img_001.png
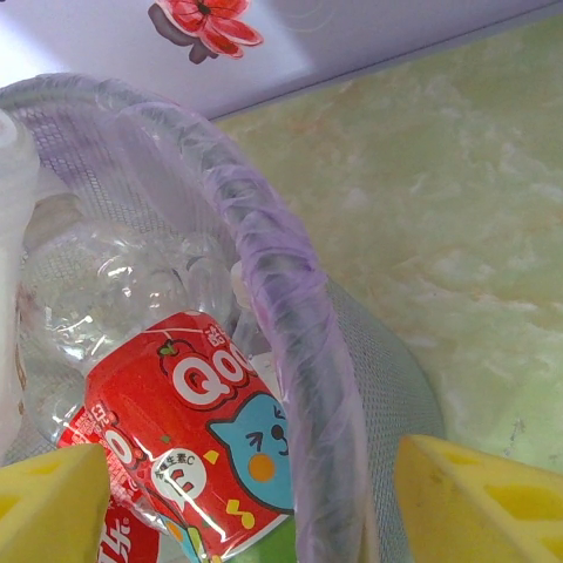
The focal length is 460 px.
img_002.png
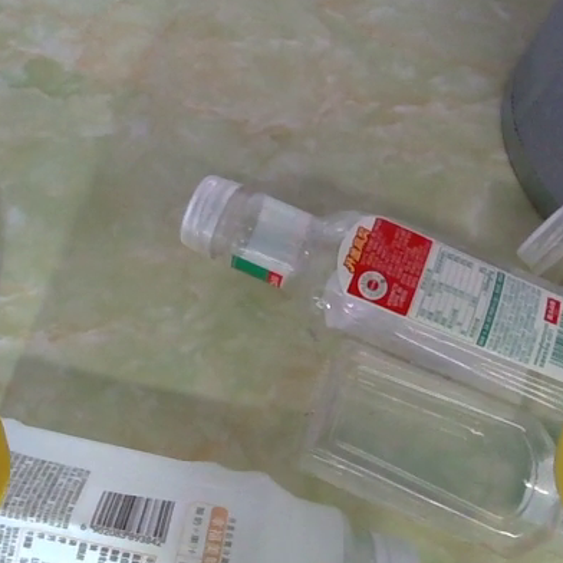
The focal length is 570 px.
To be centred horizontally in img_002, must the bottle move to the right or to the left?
Left.
